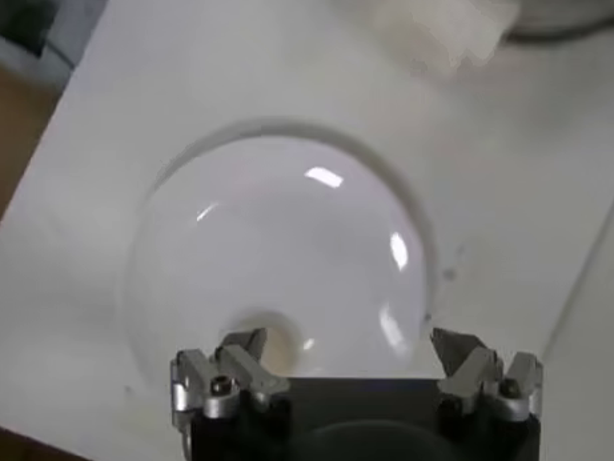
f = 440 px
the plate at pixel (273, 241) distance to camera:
464 mm.
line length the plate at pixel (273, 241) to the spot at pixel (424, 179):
180 mm.
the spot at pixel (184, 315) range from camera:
463 mm.
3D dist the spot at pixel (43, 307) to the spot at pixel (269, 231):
241 mm.
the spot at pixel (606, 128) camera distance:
495 mm.
